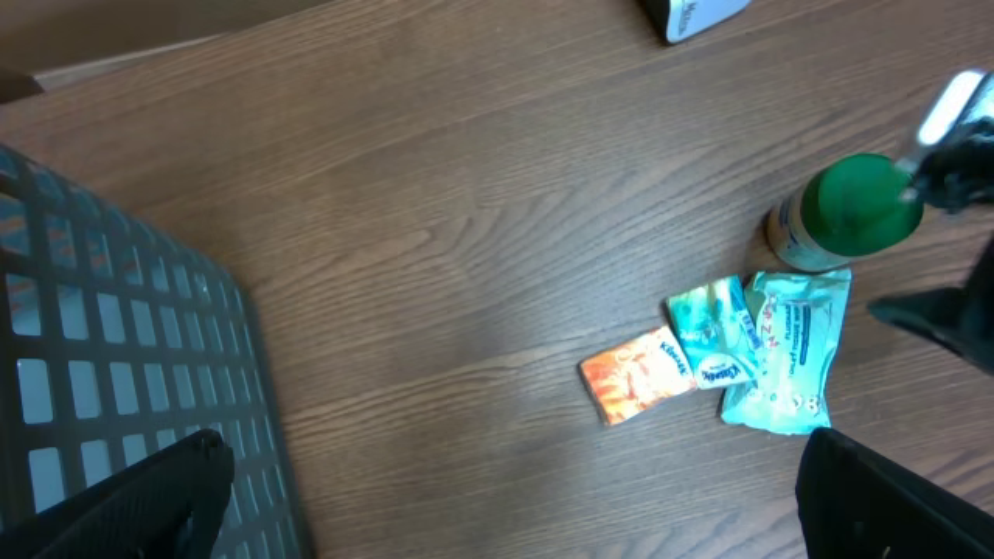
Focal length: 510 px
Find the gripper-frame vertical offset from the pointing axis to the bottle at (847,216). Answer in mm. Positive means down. 34
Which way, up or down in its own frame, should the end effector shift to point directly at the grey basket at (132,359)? down
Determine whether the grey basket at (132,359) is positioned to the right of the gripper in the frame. no
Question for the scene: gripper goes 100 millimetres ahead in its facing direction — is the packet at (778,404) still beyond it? yes
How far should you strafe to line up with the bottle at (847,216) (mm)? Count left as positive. -228
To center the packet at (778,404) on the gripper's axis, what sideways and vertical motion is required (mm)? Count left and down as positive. [-205, 171]
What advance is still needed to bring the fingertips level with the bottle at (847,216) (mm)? 241
